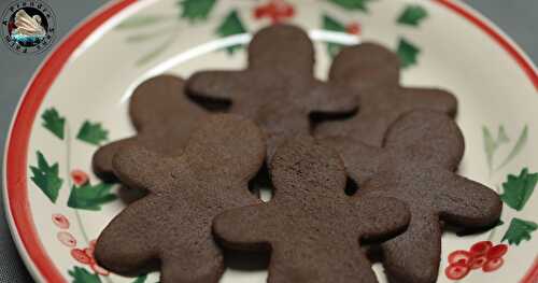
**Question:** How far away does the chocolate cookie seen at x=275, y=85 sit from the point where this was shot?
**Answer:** Around 43.7cm.

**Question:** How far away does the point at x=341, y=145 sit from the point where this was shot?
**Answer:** Around 40.9cm.

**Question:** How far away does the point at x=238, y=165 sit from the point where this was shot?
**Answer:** Around 39.7cm.

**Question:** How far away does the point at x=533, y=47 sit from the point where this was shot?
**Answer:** Around 50.4cm.

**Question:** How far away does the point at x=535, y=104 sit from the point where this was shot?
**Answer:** Around 43.0cm.

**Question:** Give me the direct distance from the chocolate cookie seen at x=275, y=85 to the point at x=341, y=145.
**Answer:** Best guess: 4.4cm.

